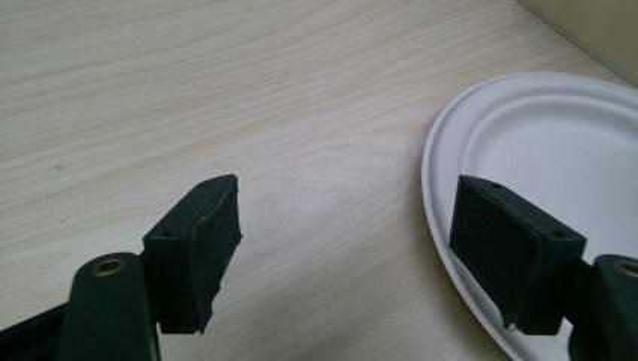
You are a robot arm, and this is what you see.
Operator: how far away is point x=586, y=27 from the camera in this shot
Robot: around 0.212 meters
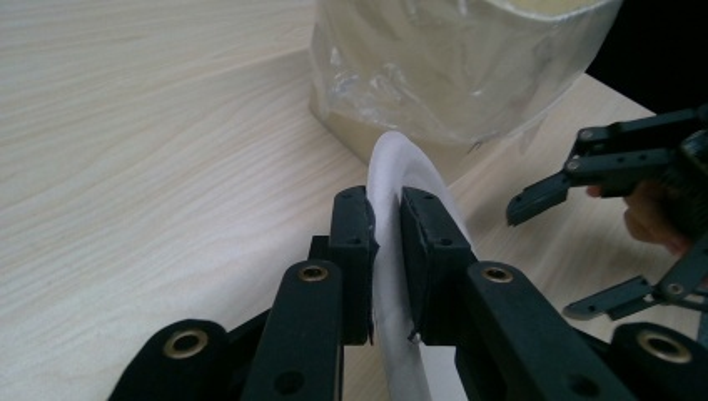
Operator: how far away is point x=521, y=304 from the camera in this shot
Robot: around 0.061 meters
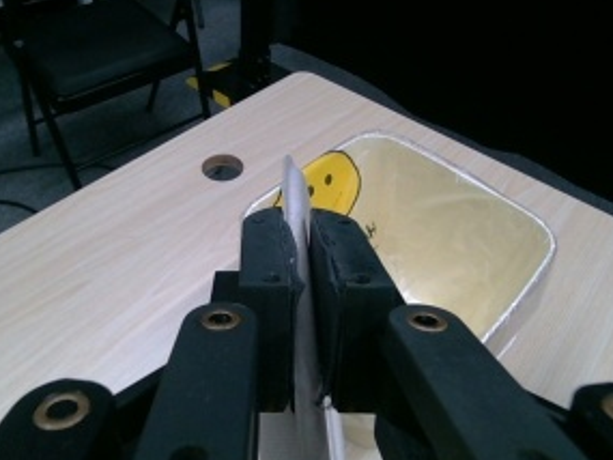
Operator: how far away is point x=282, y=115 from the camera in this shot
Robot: around 0.633 meters
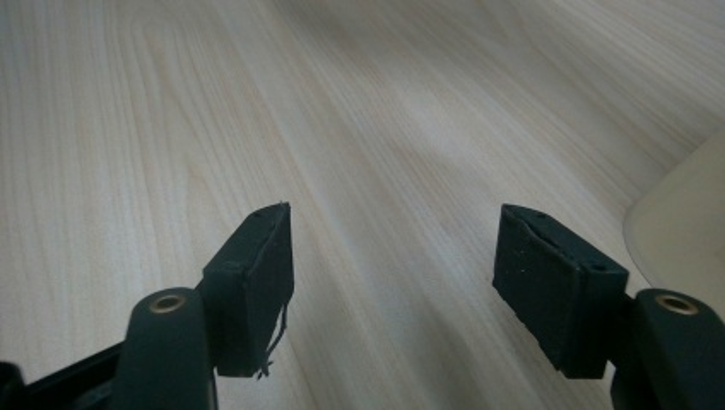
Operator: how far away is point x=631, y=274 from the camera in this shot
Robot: around 0.135 meters
